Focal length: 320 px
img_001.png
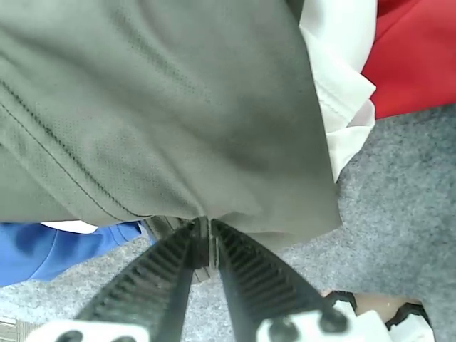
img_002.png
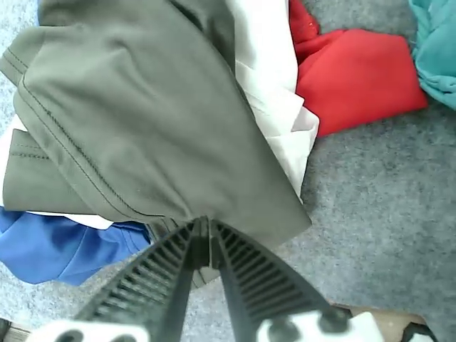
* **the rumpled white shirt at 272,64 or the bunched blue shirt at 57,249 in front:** the rumpled white shirt
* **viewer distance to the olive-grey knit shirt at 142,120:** 19.6 cm
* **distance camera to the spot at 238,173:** 19.1 cm
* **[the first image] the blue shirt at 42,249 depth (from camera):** 18.2 cm
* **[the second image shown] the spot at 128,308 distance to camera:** 8.2 cm
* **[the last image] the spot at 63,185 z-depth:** 20.8 cm
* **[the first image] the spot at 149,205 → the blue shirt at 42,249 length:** 7.3 cm
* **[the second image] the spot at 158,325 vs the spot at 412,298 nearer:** the spot at 158,325
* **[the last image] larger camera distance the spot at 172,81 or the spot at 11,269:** the spot at 11,269
